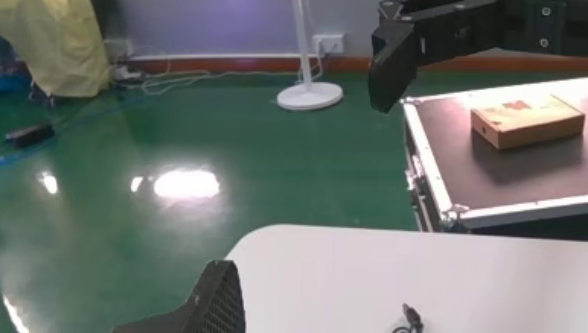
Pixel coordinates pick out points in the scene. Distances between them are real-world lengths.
As the crow flies, the spot at pixel (433,201) to the spot at pixel (229,125) is 1.85m.
Along the camera's viewing axis, the spot at pixel (159,253) is 2.27m out.
The estimated depth of the spot at pixel (433,201) from the camera is 1.48m.
